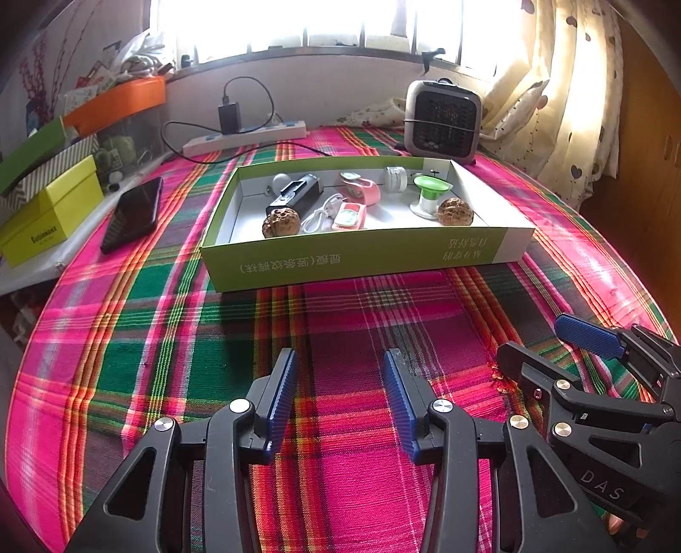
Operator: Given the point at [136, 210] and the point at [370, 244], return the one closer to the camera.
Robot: the point at [370, 244]
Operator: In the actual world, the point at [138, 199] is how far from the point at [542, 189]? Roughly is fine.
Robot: approximately 64 centimetres
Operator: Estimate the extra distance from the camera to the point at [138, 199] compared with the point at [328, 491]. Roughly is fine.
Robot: approximately 17 centimetres
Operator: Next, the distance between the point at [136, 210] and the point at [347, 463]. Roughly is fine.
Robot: approximately 33 centimetres
